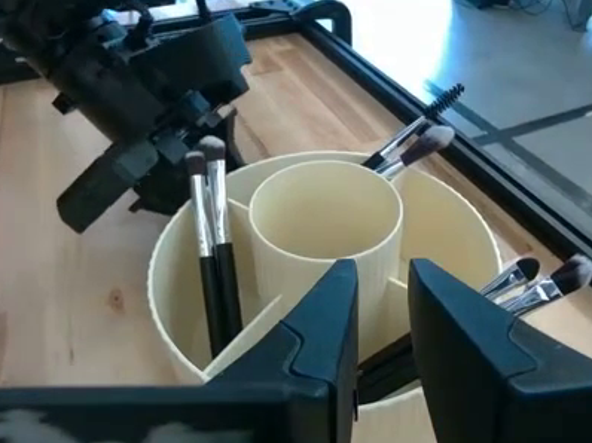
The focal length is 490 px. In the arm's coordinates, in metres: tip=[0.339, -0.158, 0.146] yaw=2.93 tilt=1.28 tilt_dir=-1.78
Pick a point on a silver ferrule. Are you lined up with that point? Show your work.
Silver ferrule: pixel (204, 237)
Where the gripper would land, going straight down: below the picture
Offset right in the picture ≈ -0.077 m
Offset up in the picture ≈ 0.094 m
Picture right, in the arm's axes = (cos(yaw), sin(yaw)) = (cos(2.93), sin(2.93)) = (-0.978, 0.210)
Picture up, in the arm's axes = (-sin(yaw), cos(yaw)) = (-0.210, -0.978)
Move = offset right * picture right + offset up * picture up = -0.077 * (-0.978, 0.210) + 0.094 * (-0.210, -0.978) = (0.056, -0.108) m
New position = tip + move = (0.339, -0.158) + (0.056, -0.108) = (0.395, -0.266) m
Length of the move = sqrt(0.056^2 + (-0.108)^2) = 0.122 m
Lined up (within 0.02 m)? 0.122 >= 0.02, so no
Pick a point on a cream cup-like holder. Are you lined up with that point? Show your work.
Cream cup-like holder: pixel (435, 228)
Where the gripper would land, going straight down: below the picture
Offset right in the picture ≈ 0.033 m
Offset up in the picture ≈ 0.111 m
Picture right, in the arm's axes = (cos(yaw), sin(yaw)) = (cos(2.93), sin(2.93)) = (-0.978, 0.210)
Picture up, in the arm's axes = (-sin(yaw), cos(yaw)) = (-0.210, -0.978)
Move = offset right * picture right + offset up * picture up = 0.033 * (-0.978, 0.210) + 0.111 * (-0.210, -0.978) = (-0.056, -0.102) m
New position = tip + move = (0.339, -0.158) + (-0.056, -0.102) = (0.283, -0.260) m
Length of the move = sqrt((-0.056)^2 + (-0.102)^2) = 0.116 m
Lined up (within 0.02 m)? 0.116 >= 0.02, so no
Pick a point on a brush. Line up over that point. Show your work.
Brush: pixel (210, 144)
Where the gripper would land, going straight down: below the picture
Offset right in the picture ≈ -0.078 m
Offset up in the picture ≈ 0.130 m
Picture right, in the arm's axes = (cos(yaw), sin(yaw)) = (cos(2.93), sin(2.93)) = (-0.978, 0.210)
Picture up, in the arm's axes = (-sin(yaw), cos(yaw)) = (-0.210, -0.978)
Move = offset right * picture right + offset up * picture up = -0.078 * (-0.978, 0.210) + 0.130 * (-0.210, -0.978) = (0.049, -0.144) m
New position = tip + move = (0.339, -0.158) + (0.049, -0.144) = (0.388, -0.302) m
Length of the move = sqrt(0.049^2 + (-0.144)^2) = 0.152 m
Lined up already (within 0.02 m)? 0.152 >= 0.02, so no
